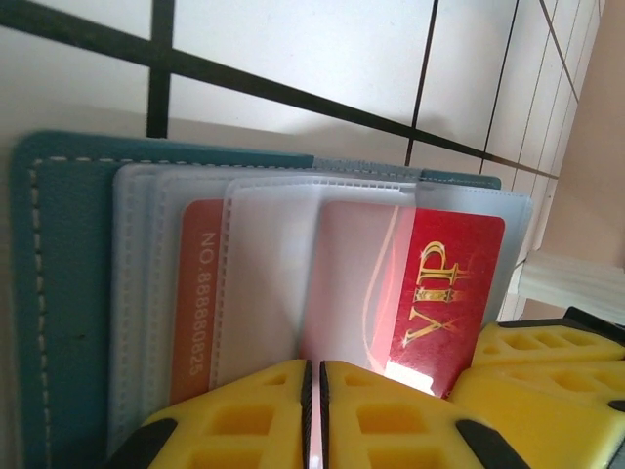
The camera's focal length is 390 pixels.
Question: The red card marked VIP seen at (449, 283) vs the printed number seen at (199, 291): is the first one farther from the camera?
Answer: Yes

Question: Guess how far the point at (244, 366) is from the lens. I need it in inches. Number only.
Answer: 3

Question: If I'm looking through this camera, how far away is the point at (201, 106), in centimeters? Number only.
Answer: 7

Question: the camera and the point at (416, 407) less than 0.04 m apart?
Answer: No

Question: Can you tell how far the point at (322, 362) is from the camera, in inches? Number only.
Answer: 3

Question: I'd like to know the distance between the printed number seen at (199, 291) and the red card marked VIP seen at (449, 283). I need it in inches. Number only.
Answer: 3

